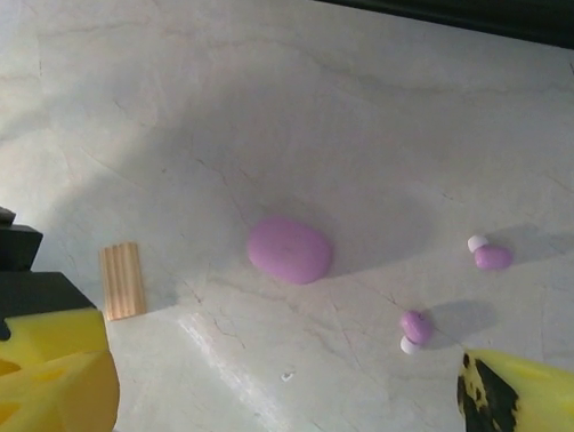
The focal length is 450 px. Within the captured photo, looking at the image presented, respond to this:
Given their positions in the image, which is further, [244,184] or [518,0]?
[244,184]

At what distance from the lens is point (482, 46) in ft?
1.028

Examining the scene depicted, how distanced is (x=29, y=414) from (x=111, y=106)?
38.9 cm

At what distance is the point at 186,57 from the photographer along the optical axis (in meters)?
0.393

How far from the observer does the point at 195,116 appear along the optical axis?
380 mm

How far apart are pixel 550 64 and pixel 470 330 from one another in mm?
184

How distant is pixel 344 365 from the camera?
0.310 meters

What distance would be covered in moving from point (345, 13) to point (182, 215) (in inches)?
8.21

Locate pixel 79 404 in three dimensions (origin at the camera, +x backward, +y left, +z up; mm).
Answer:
(-78, 36, -33)

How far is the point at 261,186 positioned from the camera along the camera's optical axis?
350 mm

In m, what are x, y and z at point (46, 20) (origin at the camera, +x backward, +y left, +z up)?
(-0.457, 0.253, 0.205)

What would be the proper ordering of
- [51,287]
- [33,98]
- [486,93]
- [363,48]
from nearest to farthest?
[51,287] < [486,93] < [363,48] < [33,98]

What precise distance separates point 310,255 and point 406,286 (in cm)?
6.8

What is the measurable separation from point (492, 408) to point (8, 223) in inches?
6.91

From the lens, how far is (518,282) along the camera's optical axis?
284 mm

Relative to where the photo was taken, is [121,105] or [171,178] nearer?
[171,178]

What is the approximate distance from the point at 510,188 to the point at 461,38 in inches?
4.49

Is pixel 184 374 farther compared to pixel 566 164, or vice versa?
pixel 184 374

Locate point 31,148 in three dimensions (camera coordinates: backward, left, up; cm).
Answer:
(-43.4, 25.3, 6.7)

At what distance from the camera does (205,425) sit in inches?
13.14

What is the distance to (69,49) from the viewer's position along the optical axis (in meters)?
0.440

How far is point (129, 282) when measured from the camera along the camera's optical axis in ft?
1.178

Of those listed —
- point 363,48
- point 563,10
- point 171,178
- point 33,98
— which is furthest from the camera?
point 33,98
